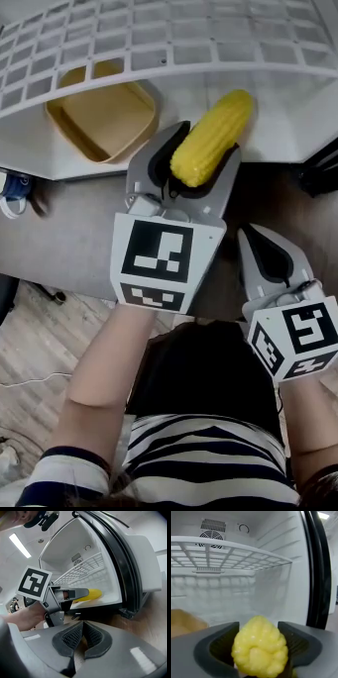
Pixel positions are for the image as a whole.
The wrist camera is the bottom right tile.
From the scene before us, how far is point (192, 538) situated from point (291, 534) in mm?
214

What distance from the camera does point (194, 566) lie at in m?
0.185

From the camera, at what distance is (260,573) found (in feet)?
0.921

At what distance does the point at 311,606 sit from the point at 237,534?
0.350 m

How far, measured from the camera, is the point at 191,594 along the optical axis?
20.1 centimetres

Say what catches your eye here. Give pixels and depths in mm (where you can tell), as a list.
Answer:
- black-sealed fridge door (316, 562): 131 mm
- white wire shelf (200, 552)
- yellow corn cob (259, 647): 85 mm

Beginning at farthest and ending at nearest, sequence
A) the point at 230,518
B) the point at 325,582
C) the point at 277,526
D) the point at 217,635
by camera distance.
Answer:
the point at 230,518, the point at 277,526, the point at 325,582, the point at 217,635

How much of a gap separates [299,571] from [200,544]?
0.977 ft

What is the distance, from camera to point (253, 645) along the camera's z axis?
86 millimetres

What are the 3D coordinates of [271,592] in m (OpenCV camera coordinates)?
(0.054, -0.006, 0.242)

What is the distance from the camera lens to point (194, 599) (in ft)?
0.680

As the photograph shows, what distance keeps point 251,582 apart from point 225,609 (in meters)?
0.145

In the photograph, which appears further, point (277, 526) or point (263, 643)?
point (277, 526)

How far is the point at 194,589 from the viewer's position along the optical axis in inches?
8.06

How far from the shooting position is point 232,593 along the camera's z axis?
27.3 cm

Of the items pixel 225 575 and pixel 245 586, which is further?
pixel 245 586

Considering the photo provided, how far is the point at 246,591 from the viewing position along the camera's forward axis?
301mm

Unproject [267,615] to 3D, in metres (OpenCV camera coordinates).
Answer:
(0.046, 0.074, 0.267)
